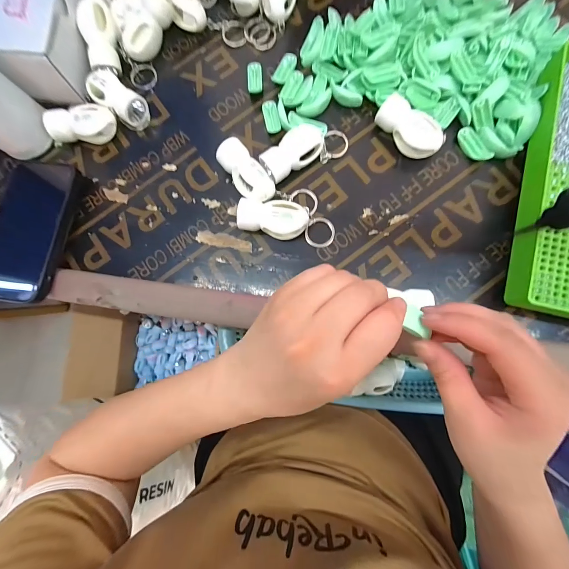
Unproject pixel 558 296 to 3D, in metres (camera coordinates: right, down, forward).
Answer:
(0.243, 0.011, 0.253)

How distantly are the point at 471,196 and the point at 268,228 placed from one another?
0.203 meters

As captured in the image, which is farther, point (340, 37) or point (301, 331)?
point (340, 37)

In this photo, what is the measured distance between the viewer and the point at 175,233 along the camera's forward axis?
30.1 centimetres

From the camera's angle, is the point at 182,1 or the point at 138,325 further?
the point at 138,325

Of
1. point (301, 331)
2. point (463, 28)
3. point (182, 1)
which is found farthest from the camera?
point (182, 1)

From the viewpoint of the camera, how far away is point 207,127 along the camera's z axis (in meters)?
0.313

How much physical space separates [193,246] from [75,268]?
0.131 m

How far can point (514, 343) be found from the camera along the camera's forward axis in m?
0.152

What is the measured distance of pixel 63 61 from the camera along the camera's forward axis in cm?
28.9

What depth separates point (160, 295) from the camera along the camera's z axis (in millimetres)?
289

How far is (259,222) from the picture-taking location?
0.272m

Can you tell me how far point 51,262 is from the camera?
283 millimetres

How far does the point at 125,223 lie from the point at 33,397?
43.79 inches

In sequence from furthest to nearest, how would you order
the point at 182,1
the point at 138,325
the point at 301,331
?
the point at 138,325, the point at 182,1, the point at 301,331

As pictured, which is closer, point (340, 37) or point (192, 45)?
point (340, 37)

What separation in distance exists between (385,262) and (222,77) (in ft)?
0.898

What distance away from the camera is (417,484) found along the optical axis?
304mm

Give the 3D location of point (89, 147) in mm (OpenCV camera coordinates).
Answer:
(-220, -155, 323)

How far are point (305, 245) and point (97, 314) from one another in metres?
0.722

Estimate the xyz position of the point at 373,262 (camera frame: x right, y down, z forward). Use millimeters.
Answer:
(88, -21, 282)

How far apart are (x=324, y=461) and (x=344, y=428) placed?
3.9cm

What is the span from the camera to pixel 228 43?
32.9 cm
